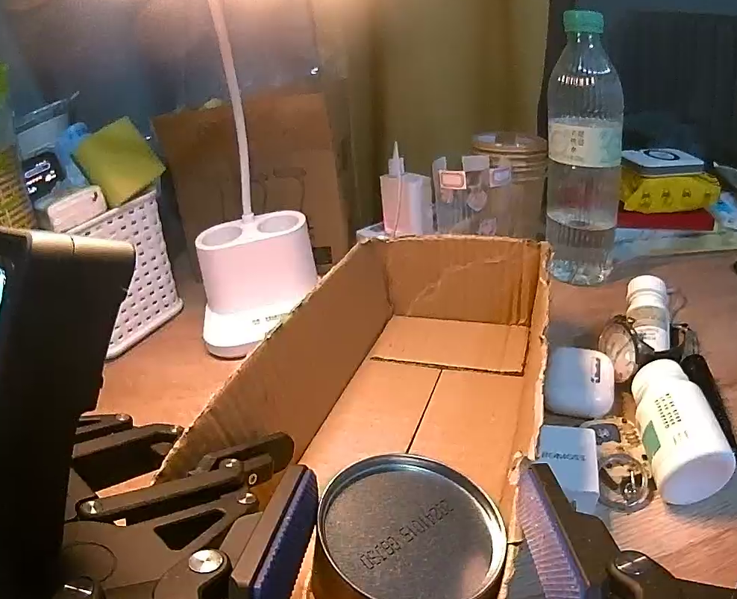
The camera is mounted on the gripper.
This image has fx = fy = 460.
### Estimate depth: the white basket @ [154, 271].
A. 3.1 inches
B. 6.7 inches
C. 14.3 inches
C.

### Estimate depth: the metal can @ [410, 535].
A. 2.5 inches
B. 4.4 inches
B.

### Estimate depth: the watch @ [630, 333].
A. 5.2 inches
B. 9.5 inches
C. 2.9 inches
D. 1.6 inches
B.

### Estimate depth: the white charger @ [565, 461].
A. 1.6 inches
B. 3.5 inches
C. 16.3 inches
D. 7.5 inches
D.

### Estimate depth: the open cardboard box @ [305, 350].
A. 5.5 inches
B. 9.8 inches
B.

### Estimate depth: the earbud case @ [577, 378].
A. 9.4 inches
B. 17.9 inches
A.

